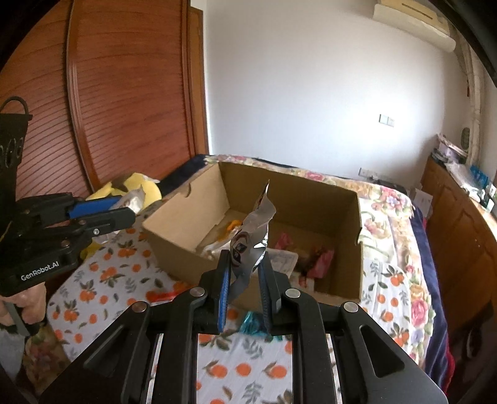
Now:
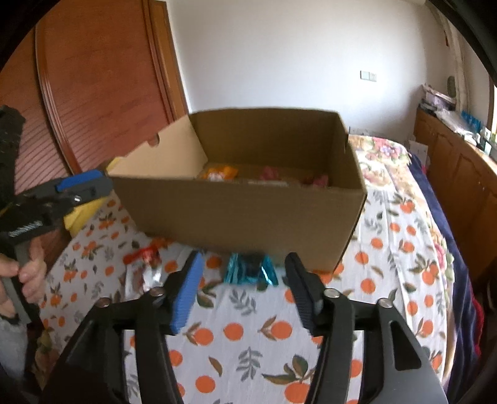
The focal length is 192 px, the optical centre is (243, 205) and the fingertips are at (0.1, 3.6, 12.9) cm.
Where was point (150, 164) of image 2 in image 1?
[180, 214]
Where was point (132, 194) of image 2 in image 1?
[163, 248]
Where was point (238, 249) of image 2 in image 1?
[253, 307]
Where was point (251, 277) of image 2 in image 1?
[262, 332]
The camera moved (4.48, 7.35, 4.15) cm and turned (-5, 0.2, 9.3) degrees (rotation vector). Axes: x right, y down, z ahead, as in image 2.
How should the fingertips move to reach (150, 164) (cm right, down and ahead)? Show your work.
Same point in image 1: (180, 214)
Lens distortion: too large to triangulate
Estimated depth: about 28.9 cm
Right of the camera: about -15.6 cm
Down from the camera: about -6.9 cm
From the fingertips = (right, down, depth) - fingertips = (-15.6, -6.9, 28.9) - (0.1, 3.6, 12.9) = (-15.7, -10.5, 16.0) cm
Between the fingers? no
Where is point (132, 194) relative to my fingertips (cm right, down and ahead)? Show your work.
Same point in image 1: (163, 248)
Lens distortion: too large to triangulate
Estimated depth: about 21.4 cm
Right of the camera: about -14.1 cm
Down from the camera: about -1.4 cm
From the fingertips = (right, down, depth) - fingertips = (-14.1, -1.4, 21.4) - (0.1, 3.6, 12.9) = (-14.2, -5.0, 8.5) cm
Between the fingers? no
